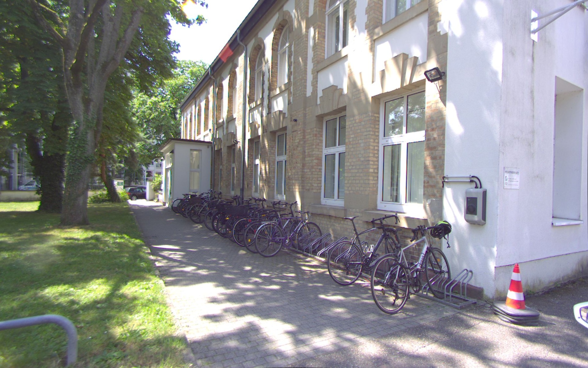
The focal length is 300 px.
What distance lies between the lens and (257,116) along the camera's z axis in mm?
11526

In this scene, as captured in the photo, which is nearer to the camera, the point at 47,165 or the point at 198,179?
the point at 47,165

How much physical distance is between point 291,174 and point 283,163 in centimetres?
130

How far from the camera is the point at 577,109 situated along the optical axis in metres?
5.43

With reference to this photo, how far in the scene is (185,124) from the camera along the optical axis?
25176 mm

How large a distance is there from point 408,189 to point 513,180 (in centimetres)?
210

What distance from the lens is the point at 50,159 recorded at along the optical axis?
43.7ft

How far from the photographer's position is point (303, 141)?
8.47 metres

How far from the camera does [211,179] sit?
54.7 ft

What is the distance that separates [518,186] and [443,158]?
1079 millimetres

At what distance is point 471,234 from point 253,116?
30.3 feet

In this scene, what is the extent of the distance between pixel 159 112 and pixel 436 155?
101ft

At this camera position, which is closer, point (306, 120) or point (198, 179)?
point (306, 120)

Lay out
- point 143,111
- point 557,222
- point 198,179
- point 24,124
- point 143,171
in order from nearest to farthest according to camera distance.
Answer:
point 557,222 → point 24,124 → point 198,179 → point 143,111 → point 143,171

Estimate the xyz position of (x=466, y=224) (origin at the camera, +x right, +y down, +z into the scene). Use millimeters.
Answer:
(2448, 534, 4339)

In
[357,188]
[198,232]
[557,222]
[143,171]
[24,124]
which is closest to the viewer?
[557,222]

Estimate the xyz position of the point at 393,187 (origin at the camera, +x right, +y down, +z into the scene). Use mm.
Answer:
(2147, 18, 6657)

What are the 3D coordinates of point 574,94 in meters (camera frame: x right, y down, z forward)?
(5.04, -1.60, 5.47)

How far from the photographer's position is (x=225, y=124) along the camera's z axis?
48.7 ft

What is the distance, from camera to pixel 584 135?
217 inches

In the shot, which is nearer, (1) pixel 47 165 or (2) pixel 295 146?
(2) pixel 295 146

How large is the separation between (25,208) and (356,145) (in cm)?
1543

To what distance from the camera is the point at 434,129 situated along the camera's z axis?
4978mm
